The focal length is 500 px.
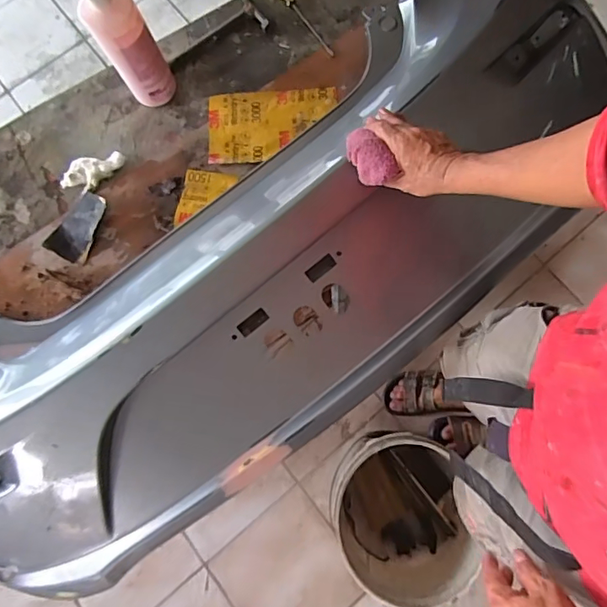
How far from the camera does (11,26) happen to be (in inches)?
61.95

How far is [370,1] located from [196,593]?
4.563ft

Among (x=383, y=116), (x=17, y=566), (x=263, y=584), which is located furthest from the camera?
(x=263, y=584)

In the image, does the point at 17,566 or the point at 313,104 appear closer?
the point at 313,104

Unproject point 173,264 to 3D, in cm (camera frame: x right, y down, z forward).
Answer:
(-19.9, -6.5, 77.8)

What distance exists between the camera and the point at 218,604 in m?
1.328

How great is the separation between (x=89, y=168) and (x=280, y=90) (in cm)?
35.7

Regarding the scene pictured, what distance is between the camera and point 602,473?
346mm

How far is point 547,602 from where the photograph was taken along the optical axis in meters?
0.503

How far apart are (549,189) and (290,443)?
0.541 m

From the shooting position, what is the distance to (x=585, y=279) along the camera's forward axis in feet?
4.449

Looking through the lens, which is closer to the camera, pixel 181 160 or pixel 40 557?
pixel 181 160

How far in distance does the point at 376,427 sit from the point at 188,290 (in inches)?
30.94

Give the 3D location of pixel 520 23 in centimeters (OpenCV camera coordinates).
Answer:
(35.8, -46.3, 76.2)

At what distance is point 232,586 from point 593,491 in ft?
3.853

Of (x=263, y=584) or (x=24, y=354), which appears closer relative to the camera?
(x=24, y=354)

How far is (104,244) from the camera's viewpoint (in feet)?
2.769

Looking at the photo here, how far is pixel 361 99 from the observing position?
2.568 feet

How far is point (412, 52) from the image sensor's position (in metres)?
0.734

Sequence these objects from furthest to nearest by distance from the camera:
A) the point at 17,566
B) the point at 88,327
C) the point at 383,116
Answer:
the point at 17,566, the point at 88,327, the point at 383,116

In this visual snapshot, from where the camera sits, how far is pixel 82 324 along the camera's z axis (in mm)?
814

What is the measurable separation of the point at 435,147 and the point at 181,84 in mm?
510

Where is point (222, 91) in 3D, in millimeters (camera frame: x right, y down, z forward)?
(-145, -387, 873)
